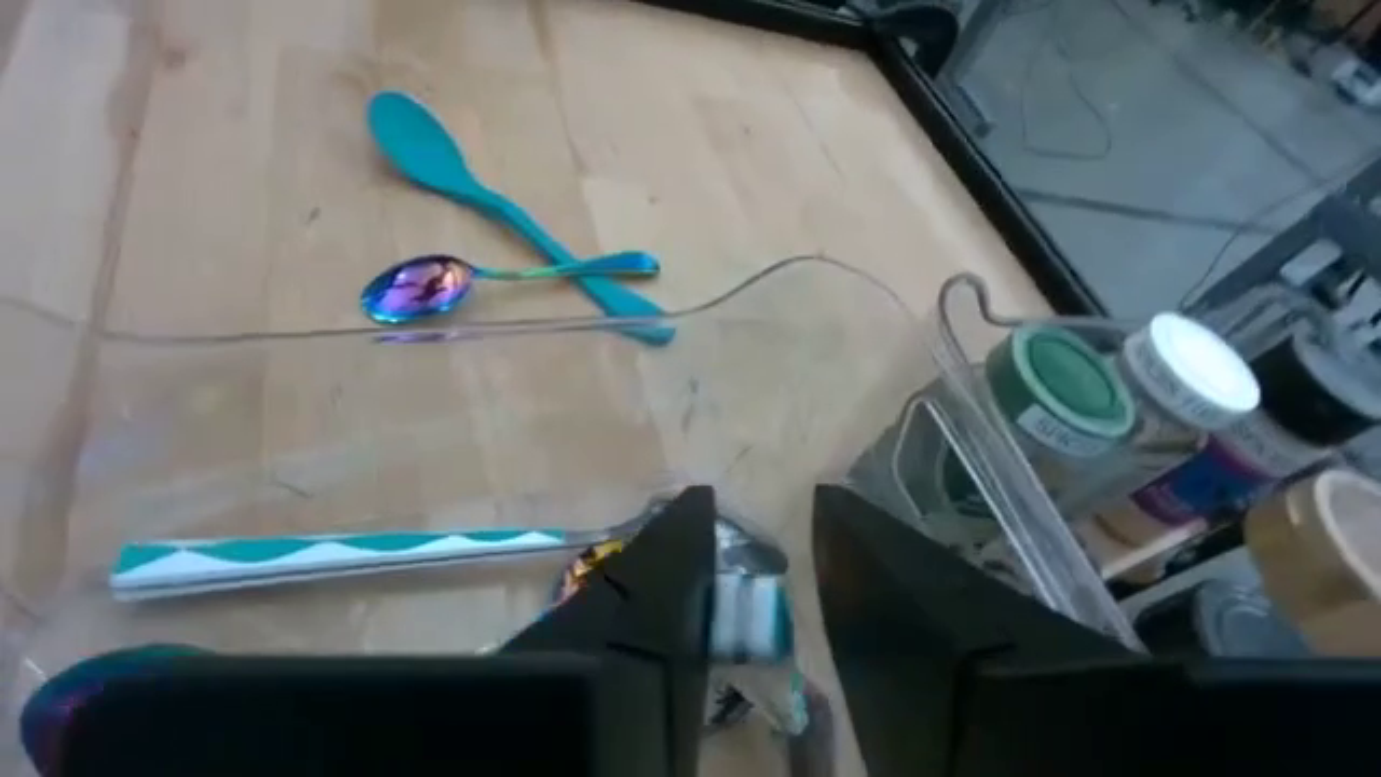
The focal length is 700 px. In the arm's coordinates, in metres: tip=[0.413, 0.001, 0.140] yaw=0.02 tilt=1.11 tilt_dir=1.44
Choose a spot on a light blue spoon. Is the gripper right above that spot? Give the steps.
Light blue spoon: pixel (415, 141)
Spot straight below the gripper: (589, 749)
Error right in the image: about -0.116 m
Error up in the image: about 0.247 m
Image right, in the arm's axes = (cos(yaw), sin(yaw)) = (cos(0.02), sin(0.02)) = (1.000, 0.020)
Image up, in the arm's axes = (-sin(yaw), cos(yaw)) = (-0.020, 1.000)
Move = error right * image right + error up * image up = -0.116 * (1.000, 0.020) + 0.247 * (-0.020, 1.000) = (-0.121, 0.245) m
Goal = tip + move = (0.413, 0.001) + (-0.121, 0.245) = (0.292, 0.246) m
Length of the move = sqrt((-0.121)^2 + 0.245^2) = 0.273 m
Lined up (within 0.02 m)? 0.273 >= 0.02, so no
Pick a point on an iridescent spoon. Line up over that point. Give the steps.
Iridescent spoon: pixel (419, 288)
Spot straight below the gripper: (589, 749)
Error right in the image: about -0.092 m
Error up in the image: about 0.162 m
Image right, in the arm's axes = (cos(yaw), sin(yaw)) = (cos(0.02), sin(0.02)) = (1.000, 0.020)
Image up, in the arm's axes = (-sin(yaw), cos(yaw)) = (-0.020, 1.000)
Move = error right * image right + error up * image up = -0.092 * (1.000, 0.020) + 0.162 * (-0.020, 1.000) = (-0.095, 0.160) m
Goal = tip + move = (0.413, 0.001) + (-0.095, 0.160) = (0.318, 0.161) m
Length of the move = sqrt((-0.095)^2 + 0.160^2) = 0.186 m
Already lined up (within 0.02 m)? 0.186 >= 0.02, so no
